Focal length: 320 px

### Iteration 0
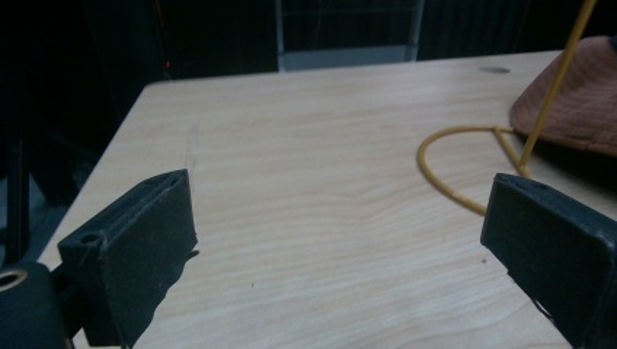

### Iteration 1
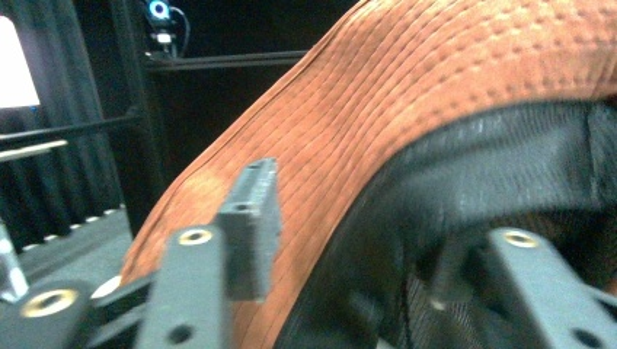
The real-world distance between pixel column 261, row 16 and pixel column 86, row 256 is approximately 1617mm.
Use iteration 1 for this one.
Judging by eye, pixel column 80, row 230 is 2065mm from the camera.
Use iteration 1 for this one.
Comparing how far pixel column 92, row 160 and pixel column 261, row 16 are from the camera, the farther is pixel column 92, row 160.
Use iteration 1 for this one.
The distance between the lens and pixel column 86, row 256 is 1769mm.
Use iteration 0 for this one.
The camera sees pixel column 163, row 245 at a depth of 77mm.
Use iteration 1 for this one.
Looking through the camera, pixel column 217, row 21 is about 1209mm away.
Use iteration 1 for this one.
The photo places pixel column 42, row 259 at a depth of 1747mm.
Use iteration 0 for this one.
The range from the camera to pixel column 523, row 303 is 152mm.
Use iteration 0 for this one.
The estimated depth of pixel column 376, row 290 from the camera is 161mm.
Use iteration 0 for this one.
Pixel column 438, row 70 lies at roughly 522mm from the camera.
